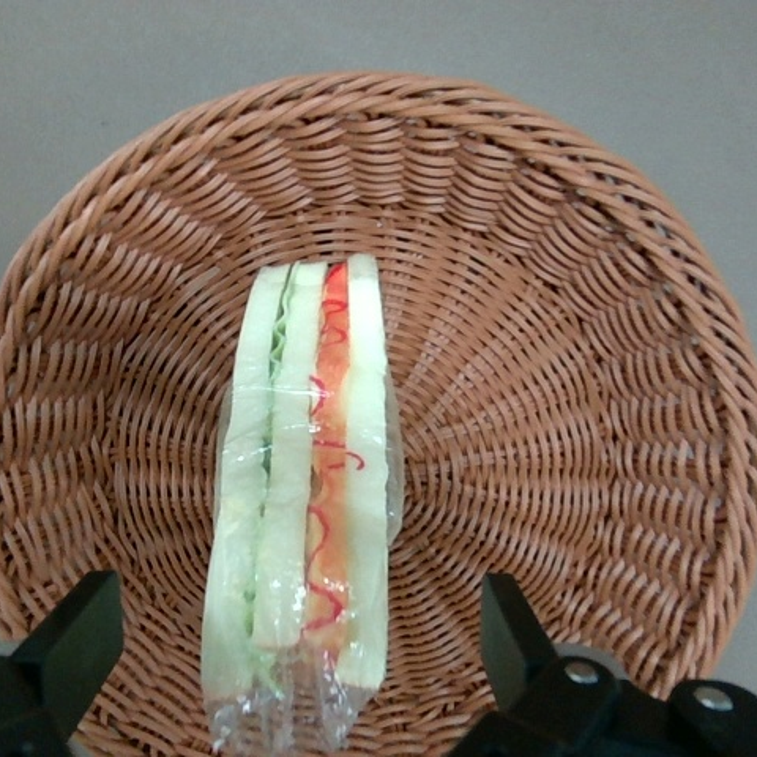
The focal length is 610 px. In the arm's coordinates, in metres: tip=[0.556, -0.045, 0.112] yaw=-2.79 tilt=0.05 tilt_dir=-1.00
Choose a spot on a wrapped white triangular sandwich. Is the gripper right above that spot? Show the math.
Wrapped white triangular sandwich: pixel (303, 505)
Spot straight below the gripper: (305, 582)
Gap right in the picture ≈ -0.001 m
Gap up in the picture ≈ 0.018 m
Picture right, in the arm's axes = (cos(yaw), sin(yaw)) = (cos(-2.79), sin(-2.79)) = (-0.939, -0.344)
Picture up, in the arm's axes = (-sin(yaw), cos(yaw)) = (0.344, -0.939)
Move = gap right × picture right + gap up × picture up = -0.001 × (-0.939, -0.344) + 0.018 × (0.344, -0.939) = (0.007, -0.017) m
Target = tip + move = (0.556, -0.045) + (0.007, -0.017) = (0.563, -0.062) m
Distance to move = √(0.007² + (-0.017)²) = 0.018 m
Lined up (within 0.02 m)? 0.018 < 0.02, so yes
